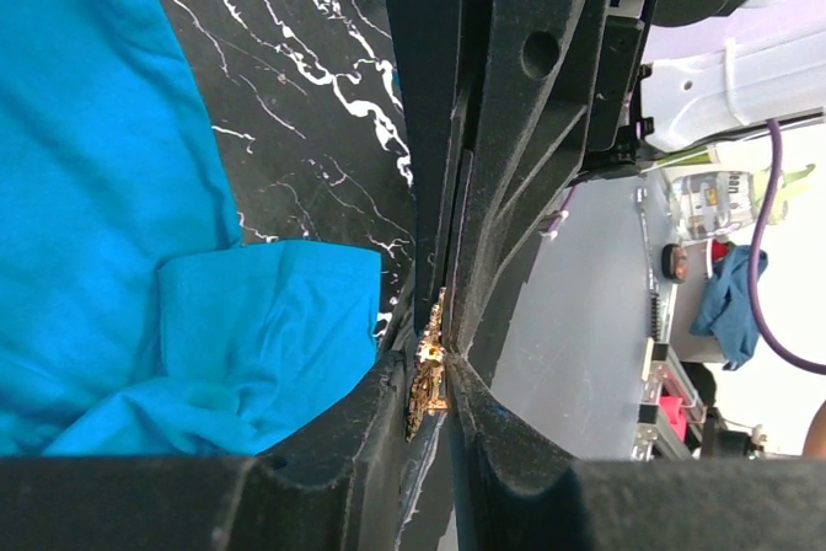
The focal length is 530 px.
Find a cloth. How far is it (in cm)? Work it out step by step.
Position in the image: (725, 322)
Edge pixels: (717, 262), (728, 369)
Apparent span = √((728 − 717)² + (369 − 262)²) = 108 px
True span ≈ 26.9 cm
Distance from the camera = focal length × true span / apparent span = 530 × 26.9 / 108 = 132.0 cm
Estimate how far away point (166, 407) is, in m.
0.219
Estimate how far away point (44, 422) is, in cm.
22.8
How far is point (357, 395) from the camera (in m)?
0.108
